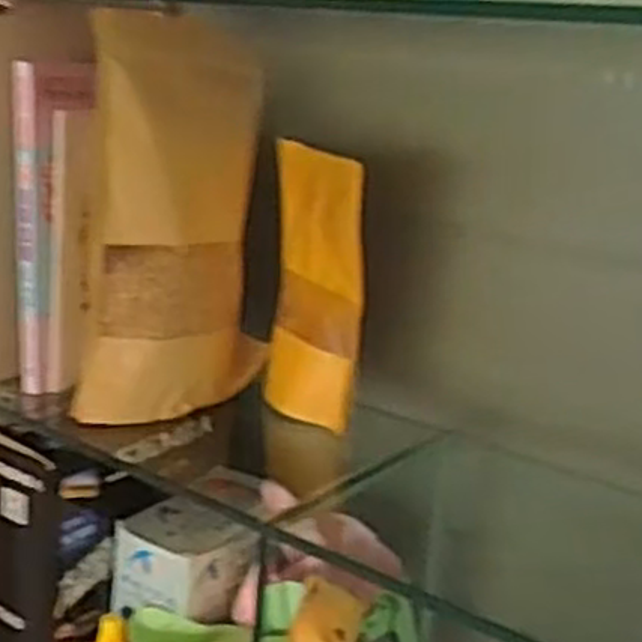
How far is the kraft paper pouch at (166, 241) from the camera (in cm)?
72.3
